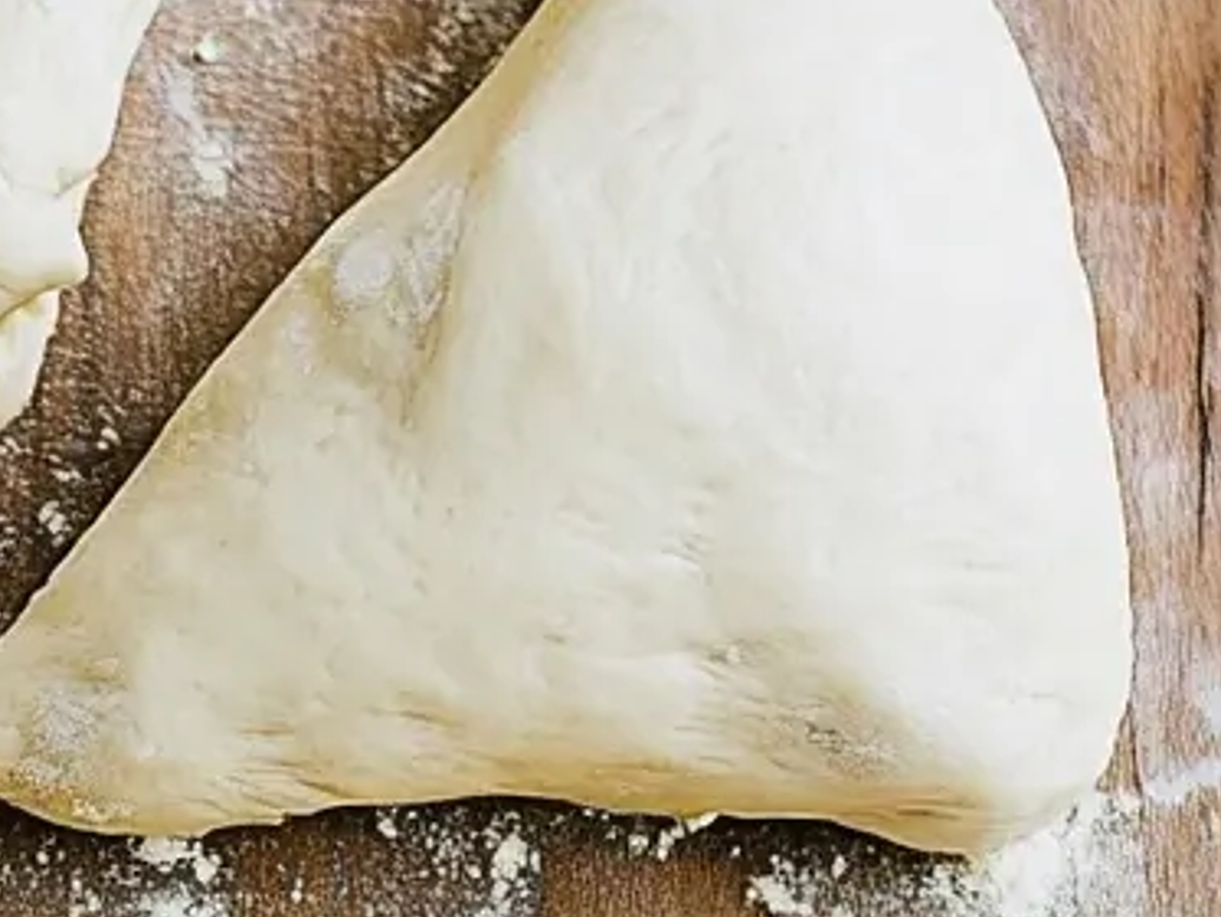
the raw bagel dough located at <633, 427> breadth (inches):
4.5
